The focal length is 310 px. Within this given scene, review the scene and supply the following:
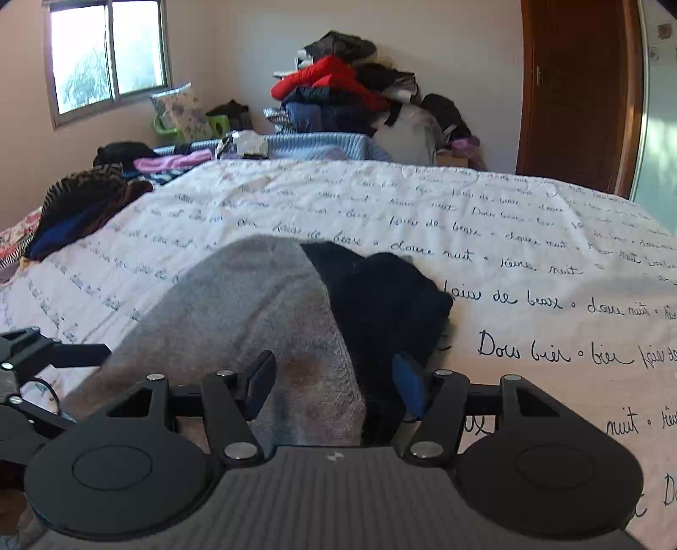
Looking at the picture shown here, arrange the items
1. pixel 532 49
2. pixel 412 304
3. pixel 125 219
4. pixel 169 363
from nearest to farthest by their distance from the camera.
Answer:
pixel 169 363, pixel 412 304, pixel 125 219, pixel 532 49

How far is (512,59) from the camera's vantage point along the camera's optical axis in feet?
5.195

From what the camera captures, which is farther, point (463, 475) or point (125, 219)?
point (125, 219)

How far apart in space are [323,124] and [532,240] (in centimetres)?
154.6

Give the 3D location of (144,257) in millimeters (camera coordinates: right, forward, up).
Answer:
(-265, 382, 34)

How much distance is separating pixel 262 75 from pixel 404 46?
1.246 metres

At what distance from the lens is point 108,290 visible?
327 millimetres

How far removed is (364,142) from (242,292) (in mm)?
855

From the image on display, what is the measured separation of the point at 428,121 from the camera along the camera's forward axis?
5.699 feet

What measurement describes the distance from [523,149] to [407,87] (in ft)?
3.235

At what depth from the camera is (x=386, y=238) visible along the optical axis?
0.367 metres

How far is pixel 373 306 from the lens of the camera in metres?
0.216

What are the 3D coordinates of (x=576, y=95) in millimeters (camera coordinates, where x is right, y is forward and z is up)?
(1765, 1488, 1361)

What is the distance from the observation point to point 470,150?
6.077ft

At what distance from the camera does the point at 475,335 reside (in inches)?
9.07

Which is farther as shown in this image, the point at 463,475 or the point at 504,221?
the point at 504,221

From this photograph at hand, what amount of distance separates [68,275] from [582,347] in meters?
0.644

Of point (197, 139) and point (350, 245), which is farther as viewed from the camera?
point (197, 139)

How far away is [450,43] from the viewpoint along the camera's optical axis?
5.525 ft

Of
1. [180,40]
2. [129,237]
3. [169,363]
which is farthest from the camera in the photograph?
[180,40]

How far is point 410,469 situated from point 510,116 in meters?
2.543

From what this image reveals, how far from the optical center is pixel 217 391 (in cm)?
7.9

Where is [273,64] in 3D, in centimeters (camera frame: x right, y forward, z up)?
(-52.3, 221.0, 185.7)
